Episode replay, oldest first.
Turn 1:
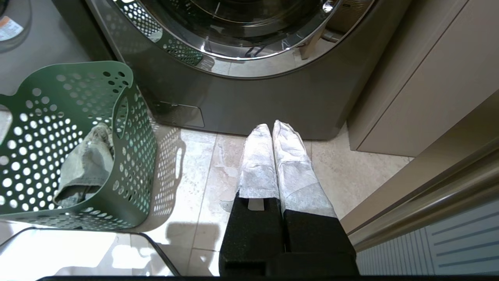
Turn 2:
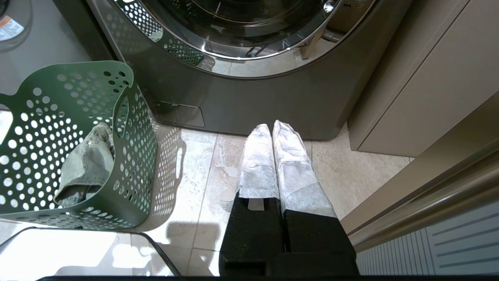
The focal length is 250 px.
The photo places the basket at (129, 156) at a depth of 23.5in.
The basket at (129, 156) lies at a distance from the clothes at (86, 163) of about 7.4in.
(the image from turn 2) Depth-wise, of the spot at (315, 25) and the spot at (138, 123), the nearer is the spot at (315, 25).
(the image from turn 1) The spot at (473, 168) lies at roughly 6.4in from the camera.
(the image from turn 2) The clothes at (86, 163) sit 27.1in from the camera.
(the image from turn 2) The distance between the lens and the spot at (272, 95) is 27.2in.
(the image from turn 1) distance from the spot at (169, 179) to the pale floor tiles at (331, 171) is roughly 20.6in
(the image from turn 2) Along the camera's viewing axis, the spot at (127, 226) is 27.1in out.
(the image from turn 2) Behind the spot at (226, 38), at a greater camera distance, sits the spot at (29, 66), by 6.7in.
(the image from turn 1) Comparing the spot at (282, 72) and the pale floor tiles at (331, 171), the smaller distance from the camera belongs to the spot at (282, 72).
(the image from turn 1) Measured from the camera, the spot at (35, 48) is 26.4in away.
